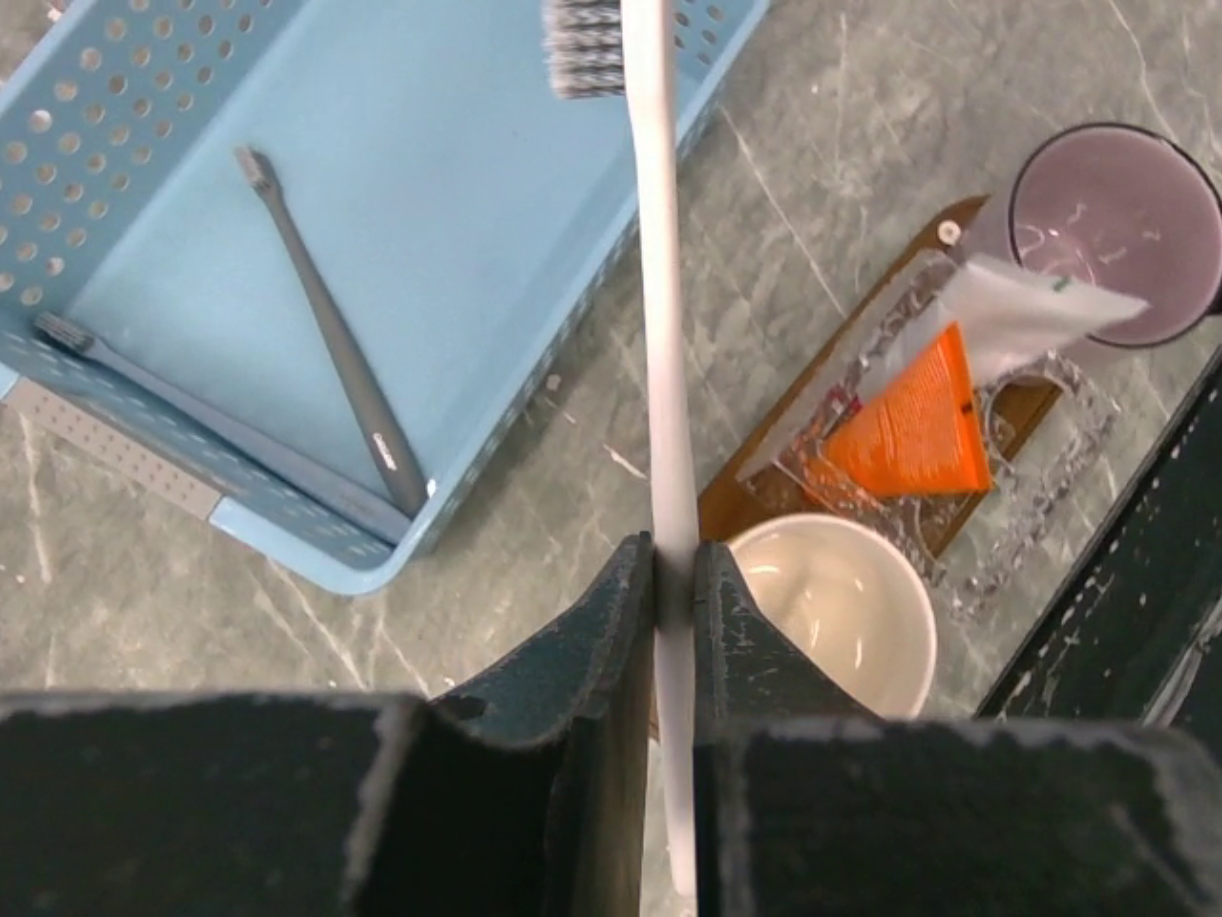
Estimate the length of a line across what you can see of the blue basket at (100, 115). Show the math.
Actual size ≈ 21.3 cm
Opposite edges: (30, 57), (547, 367)
Size in the image = √((547 − 30)² + (367 − 57)²) = 603 px
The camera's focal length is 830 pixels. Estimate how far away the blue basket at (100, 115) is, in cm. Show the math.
Distance = focal length × actual size / size in the image = 830 × 21.3 / 603 = 29.3 cm
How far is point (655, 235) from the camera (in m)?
0.119
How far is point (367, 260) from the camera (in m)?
0.379
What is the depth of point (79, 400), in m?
0.293
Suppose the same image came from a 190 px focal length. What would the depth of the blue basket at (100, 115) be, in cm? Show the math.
Distance = focal length × actual size / size in the image = 190 × 21.3 / 603 = 6.7 cm
